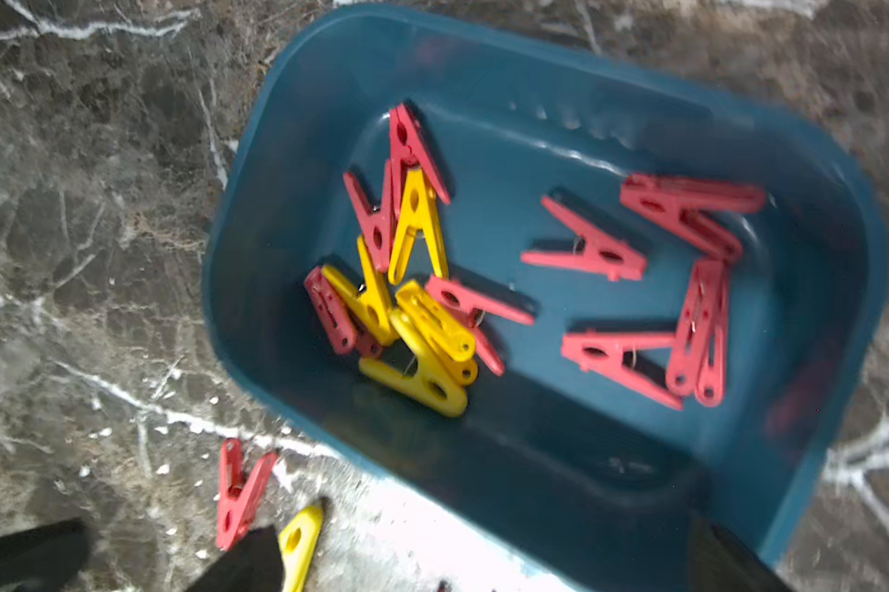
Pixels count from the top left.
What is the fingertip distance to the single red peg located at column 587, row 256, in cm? The gap is 14.4 cm.
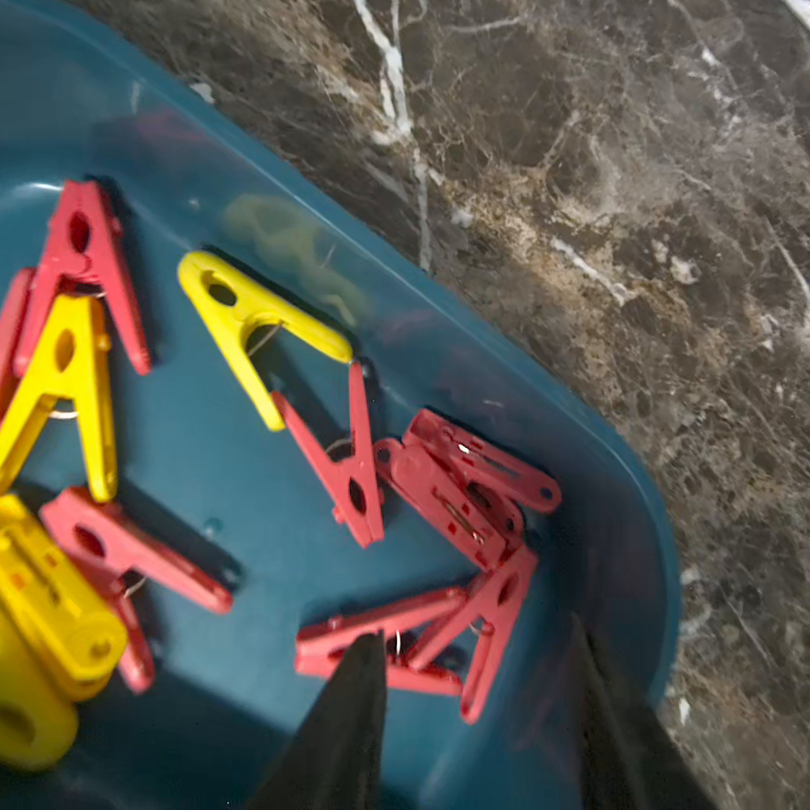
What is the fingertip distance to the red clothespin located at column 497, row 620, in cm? The gap is 9.3 cm.
